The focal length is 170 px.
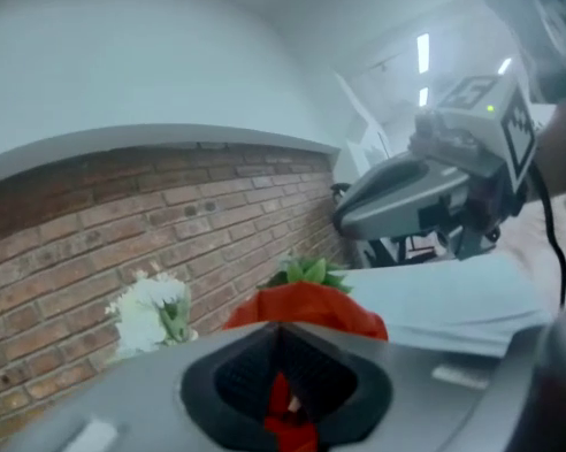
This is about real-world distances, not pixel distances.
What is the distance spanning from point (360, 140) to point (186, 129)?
60.63 inches

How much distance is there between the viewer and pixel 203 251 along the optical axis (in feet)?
1.693

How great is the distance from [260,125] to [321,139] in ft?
1.784

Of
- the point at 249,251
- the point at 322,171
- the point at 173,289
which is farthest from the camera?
the point at 322,171

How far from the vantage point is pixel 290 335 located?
0.093 metres

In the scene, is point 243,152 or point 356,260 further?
point 356,260

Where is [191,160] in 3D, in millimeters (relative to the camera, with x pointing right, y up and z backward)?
(-326, 242, -561)

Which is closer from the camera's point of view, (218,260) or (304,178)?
(218,260)

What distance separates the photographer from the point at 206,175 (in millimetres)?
592

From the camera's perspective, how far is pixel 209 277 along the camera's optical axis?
509 millimetres

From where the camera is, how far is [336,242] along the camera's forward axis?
3.870ft

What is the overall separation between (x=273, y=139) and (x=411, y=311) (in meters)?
0.839

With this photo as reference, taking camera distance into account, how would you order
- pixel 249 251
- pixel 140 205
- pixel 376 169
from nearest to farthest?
pixel 376 169
pixel 140 205
pixel 249 251

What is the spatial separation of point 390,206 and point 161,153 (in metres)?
0.649

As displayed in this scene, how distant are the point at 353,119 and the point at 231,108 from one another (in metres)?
1.021

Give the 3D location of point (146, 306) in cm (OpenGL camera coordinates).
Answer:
(-17.1, -10.0, -16.8)

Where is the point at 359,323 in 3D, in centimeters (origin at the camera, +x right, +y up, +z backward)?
(8.2, -10.2, -15.9)

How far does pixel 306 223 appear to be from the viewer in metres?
0.970

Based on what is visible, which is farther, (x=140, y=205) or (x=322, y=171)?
(x=322, y=171)

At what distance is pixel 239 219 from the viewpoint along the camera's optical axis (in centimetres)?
65.4

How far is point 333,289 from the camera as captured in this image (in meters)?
0.204

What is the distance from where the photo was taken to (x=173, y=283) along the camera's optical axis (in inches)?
8.69

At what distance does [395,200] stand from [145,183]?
1.970 ft
